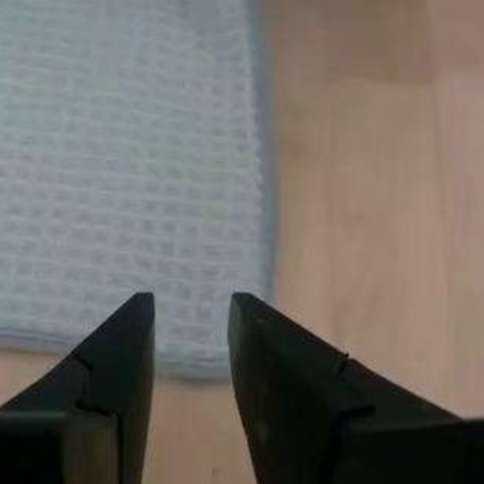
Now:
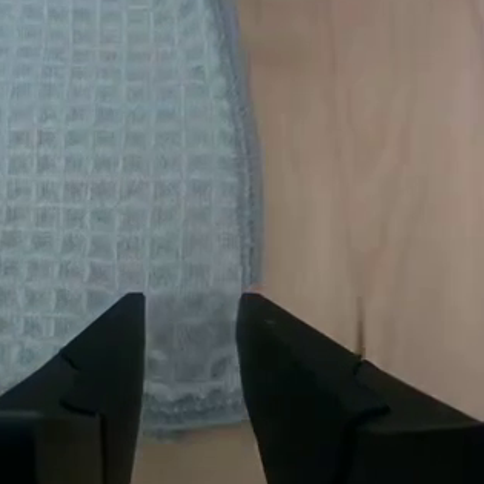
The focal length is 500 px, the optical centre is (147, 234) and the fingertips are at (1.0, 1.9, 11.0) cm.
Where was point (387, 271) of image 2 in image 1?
[359, 309]
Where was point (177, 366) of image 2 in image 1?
[215, 333]
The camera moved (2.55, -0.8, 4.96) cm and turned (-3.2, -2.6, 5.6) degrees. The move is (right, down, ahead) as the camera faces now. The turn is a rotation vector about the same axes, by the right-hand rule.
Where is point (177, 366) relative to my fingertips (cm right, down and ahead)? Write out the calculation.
In image 1: (215, 333)
Lens distortion: small
Corrected for the turn = (215, 333) rotated by (3.2, 2.6, -5.6) degrees = (246, 297)
Disparity in x = 246 - 177 = 69 px
Pixels from centre = 246 - 147 = 99 px
Depth = (focal length × move right - pixels from centre × move ahead) / disparity = (500 × 2.55 - 99 × 4.96) / 69 = (1275 - 491.04) / 69 = 783.96 / 69 = 11.4 cm
Right of the camera = (x - centre x) × depth / focal length = (177 - 147) × 11.4 / 500 = 0.7 cm
Down from the camera = (y - centre y) × depth / focal length = (366 - 234) × 11.4 / 500 = 3.0 cm
From the fingertips = (right, down, depth) - fingertips = (0.7, 3.0, 11.4) - (1.0, 1.9, 11.0) = (-0.3, 1.1, 0.4) cm
Would closing now pinch that exact spot? maybe
